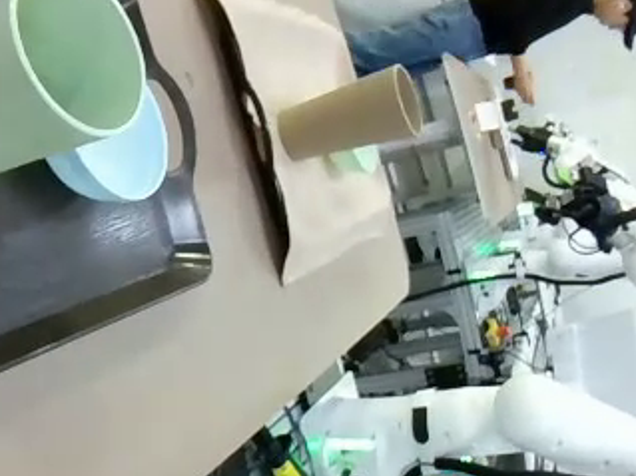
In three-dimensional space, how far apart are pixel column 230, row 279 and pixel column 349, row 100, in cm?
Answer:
26.3 centimetres
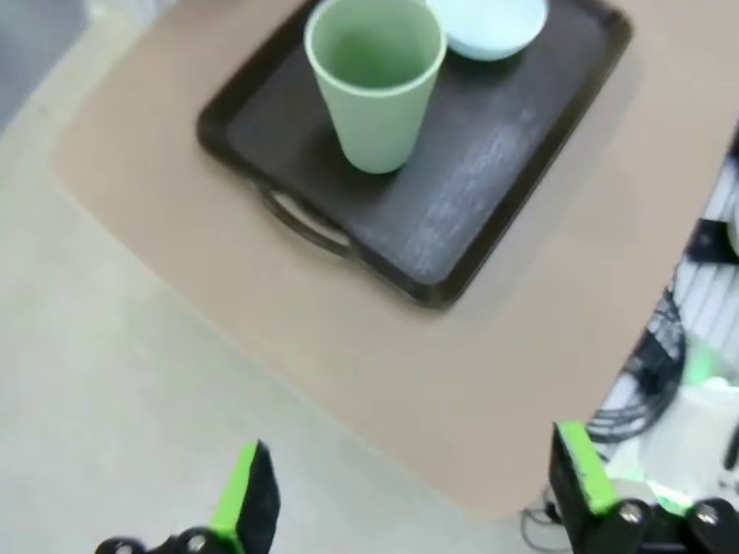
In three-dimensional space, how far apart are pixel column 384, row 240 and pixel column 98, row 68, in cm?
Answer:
156.0 centimetres
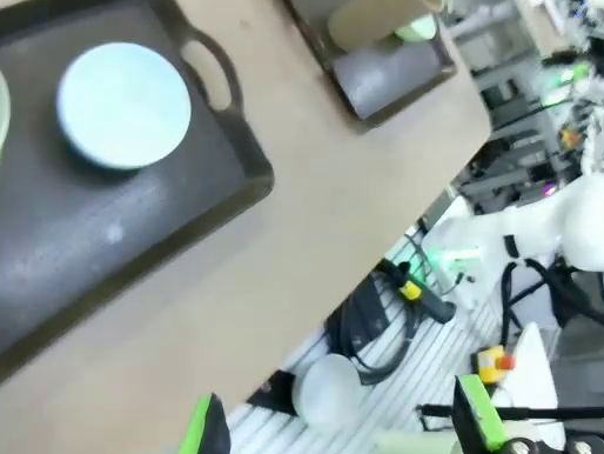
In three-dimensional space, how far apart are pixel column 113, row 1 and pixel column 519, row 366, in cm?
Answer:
116.5 centimetres
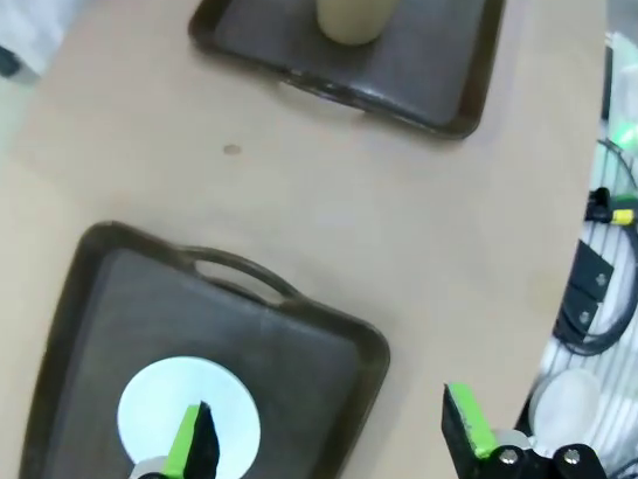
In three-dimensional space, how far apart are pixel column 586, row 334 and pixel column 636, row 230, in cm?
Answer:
19.9 centimetres
